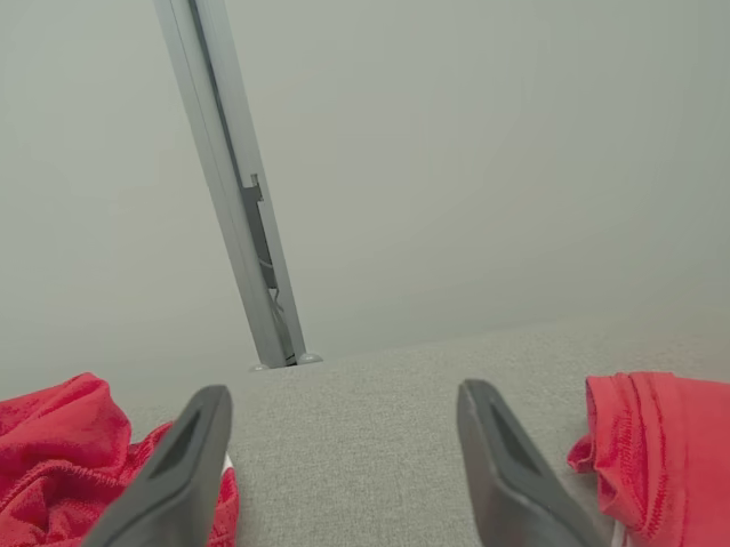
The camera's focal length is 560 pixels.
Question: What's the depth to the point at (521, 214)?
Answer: 739 millimetres

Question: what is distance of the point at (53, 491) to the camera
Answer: 248 millimetres

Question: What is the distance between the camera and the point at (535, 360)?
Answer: 423 millimetres

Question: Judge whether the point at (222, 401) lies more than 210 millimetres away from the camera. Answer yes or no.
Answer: No

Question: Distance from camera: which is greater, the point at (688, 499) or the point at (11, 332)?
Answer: The point at (11, 332)

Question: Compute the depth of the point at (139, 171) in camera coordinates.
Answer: 711 millimetres

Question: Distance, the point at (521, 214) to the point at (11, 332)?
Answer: 713 millimetres

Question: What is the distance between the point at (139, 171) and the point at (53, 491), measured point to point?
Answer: 533 millimetres

